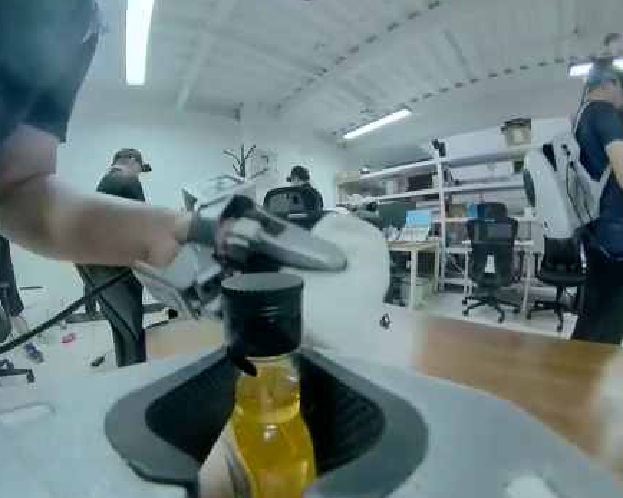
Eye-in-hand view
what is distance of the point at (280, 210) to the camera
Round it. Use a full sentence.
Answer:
The depth of the point at (280, 210) is 1.1 m.
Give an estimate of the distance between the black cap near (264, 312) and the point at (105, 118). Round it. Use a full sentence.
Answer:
The vector from the black cap near (264, 312) to the point at (105, 118) has a length of 3.5 m.
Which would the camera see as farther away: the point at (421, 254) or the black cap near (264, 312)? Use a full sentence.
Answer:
In terms of distance to the camera, between the point at (421, 254) and the black cap near (264, 312) the larger belongs to the point at (421, 254).
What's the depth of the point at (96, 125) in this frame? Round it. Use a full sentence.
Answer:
The camera is separated from the point at (96, 125) by 1.7 m.
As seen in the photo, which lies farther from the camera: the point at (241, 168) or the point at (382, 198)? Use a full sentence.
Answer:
In terms of distance to the camera, between the point at (241, 168) and the point at (382, 198) the larger belongs to the point at (382, 198).
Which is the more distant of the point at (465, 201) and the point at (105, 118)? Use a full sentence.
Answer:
When the point at (465, 201) and the point at (105, 118) are compared by camera distance, the farther is the point at (465, 201).
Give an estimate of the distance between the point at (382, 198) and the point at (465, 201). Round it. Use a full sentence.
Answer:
distance from the point at (382, 198) to the point at (465, 201) is roughly 1.4 m
